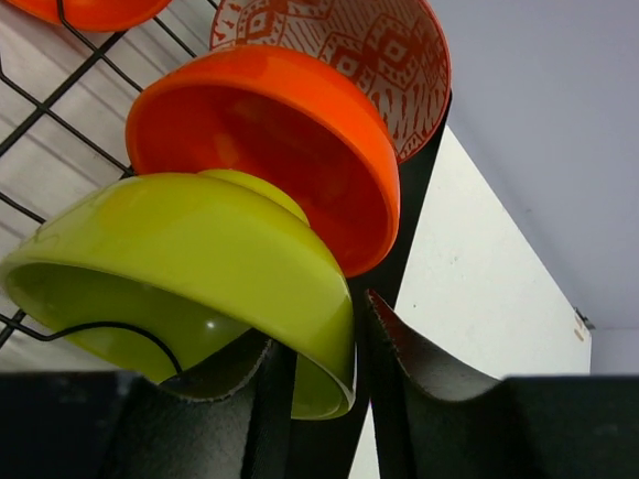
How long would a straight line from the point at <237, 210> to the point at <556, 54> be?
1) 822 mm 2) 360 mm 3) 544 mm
2) 360 mm
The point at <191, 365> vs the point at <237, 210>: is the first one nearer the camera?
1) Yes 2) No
2) No
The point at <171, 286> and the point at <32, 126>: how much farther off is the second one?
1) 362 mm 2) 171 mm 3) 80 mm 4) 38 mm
3) 80 mm
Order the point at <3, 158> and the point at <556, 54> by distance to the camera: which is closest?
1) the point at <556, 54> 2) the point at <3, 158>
2) the point at <3, 158>
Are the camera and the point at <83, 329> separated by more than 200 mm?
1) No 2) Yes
1) No
